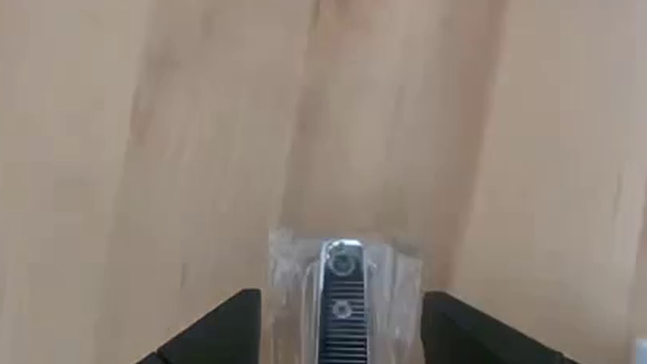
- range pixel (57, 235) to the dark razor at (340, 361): 9 cm.
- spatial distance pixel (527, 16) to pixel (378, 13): 4 cm.
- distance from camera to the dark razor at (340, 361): 12 cm.
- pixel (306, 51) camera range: 14 cm.
